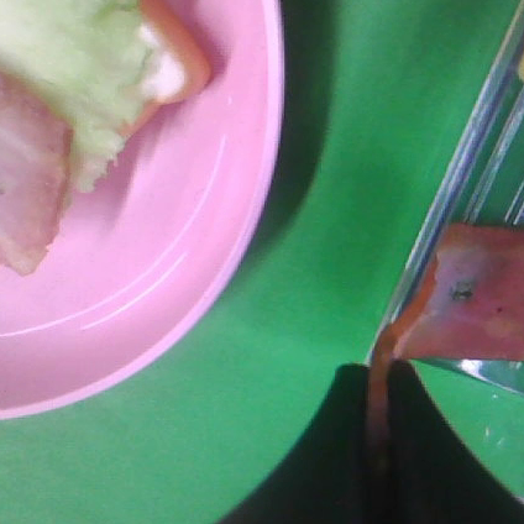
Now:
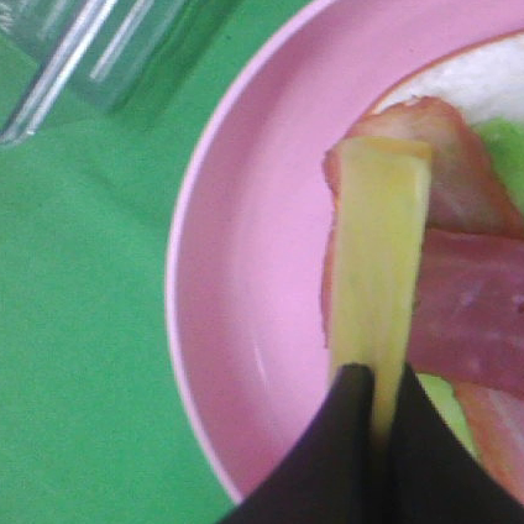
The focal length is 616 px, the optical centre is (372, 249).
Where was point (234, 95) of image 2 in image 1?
out of view
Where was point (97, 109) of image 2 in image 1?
out of view
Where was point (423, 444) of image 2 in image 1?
on the gripper
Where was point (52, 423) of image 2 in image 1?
out of view
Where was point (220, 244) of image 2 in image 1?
out of view
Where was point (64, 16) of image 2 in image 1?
out of view
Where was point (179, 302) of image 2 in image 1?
out of view
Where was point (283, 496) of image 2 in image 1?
on the gripper
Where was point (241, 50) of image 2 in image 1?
out of view
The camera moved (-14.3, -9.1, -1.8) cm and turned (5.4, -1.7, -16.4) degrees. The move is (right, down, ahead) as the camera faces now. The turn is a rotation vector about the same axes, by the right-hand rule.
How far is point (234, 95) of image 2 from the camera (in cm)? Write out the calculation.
In image 1: out of view, so can't triangulate
Depth by eye ≈ 16.8 cm
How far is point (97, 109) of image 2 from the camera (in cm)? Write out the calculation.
In image 1: out of view, so can't triangulate
Depth by eye ≈ 20.6 cm
